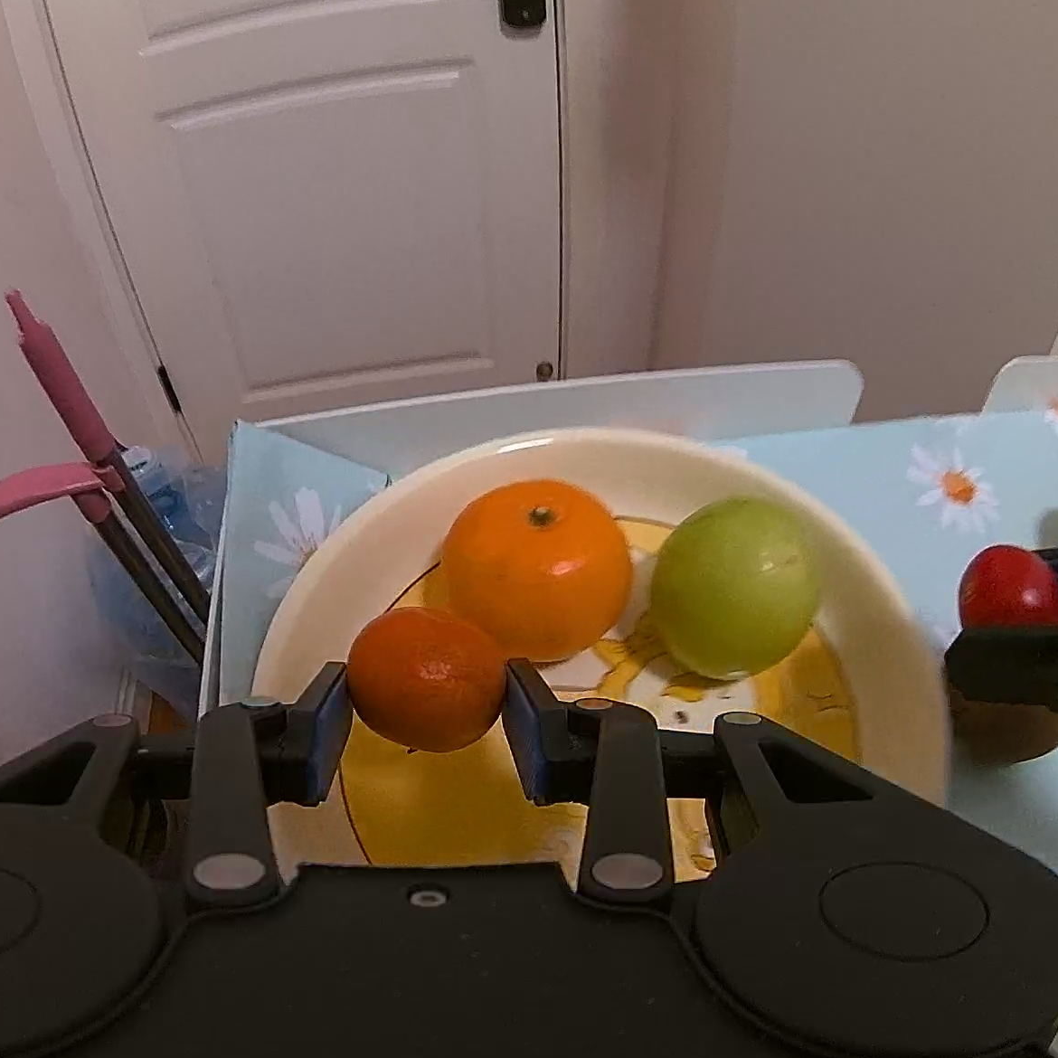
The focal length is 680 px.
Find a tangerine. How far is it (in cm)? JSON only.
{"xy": [535, 556], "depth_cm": 18.3}
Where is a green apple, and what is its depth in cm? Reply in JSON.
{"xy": [736, 581], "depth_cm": 16.5}
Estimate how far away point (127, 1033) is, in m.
0.04
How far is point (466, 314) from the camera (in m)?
1.18
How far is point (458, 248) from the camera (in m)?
1.07
